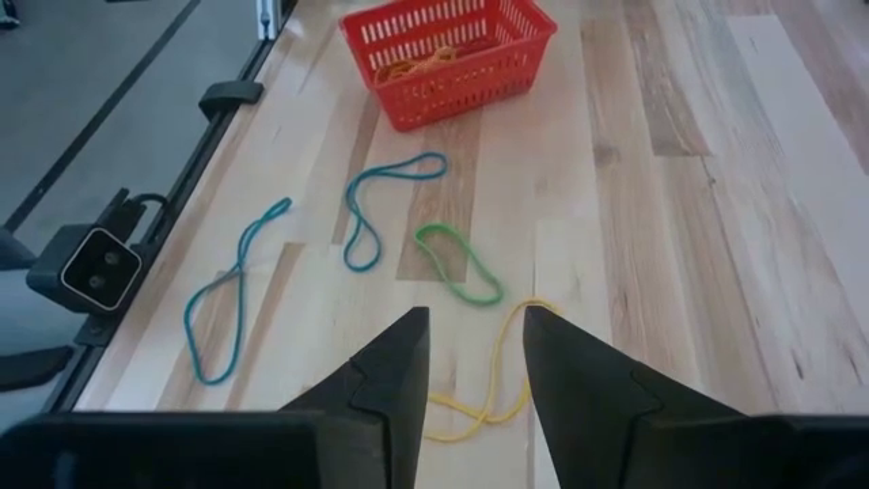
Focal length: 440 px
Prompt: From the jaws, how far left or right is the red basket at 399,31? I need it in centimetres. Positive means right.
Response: -4.5

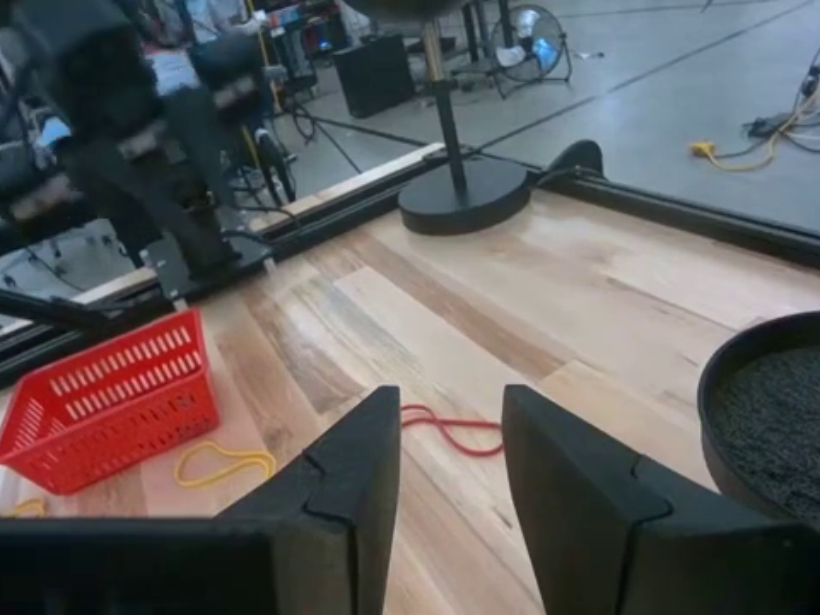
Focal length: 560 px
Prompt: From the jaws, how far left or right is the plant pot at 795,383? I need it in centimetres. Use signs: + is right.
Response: 14.7

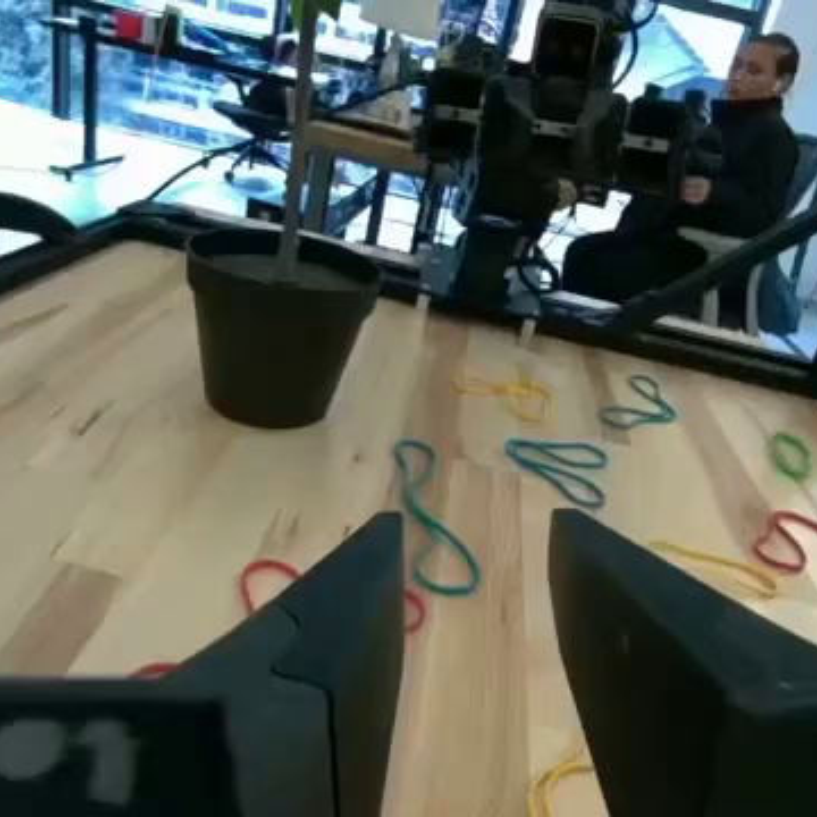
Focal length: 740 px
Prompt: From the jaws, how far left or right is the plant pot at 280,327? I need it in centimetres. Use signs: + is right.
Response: -9.0

